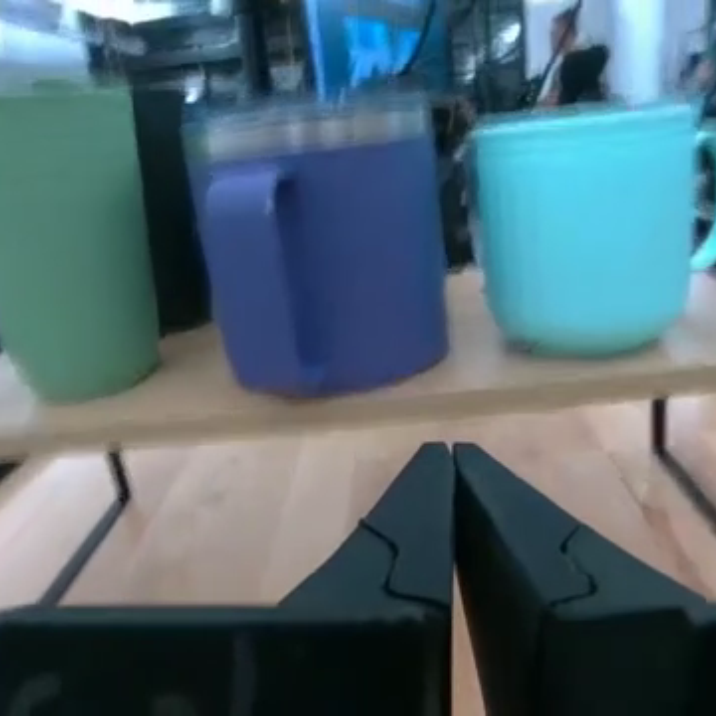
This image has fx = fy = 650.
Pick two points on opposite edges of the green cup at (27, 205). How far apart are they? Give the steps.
Physical size ≈ 12.5 cm
Edge pixels: (13, 96), (54, 402)
Apparent size = √((54 - 13)² + (402 - 96)²) = 309 px
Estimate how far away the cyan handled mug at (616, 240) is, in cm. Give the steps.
Physical size ≈ 9.0 cm
Edge pixels: (610, 108), (622, 351)
Apparent size = √((622 - 610)² + (351 - 108)²) = 243 px
Depth = focal length × physical size / apparent size = 650 × 9.0 / 243 = 24.1 cm
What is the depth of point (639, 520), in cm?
39.2
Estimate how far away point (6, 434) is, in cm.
25.7
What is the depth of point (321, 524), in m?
0.424
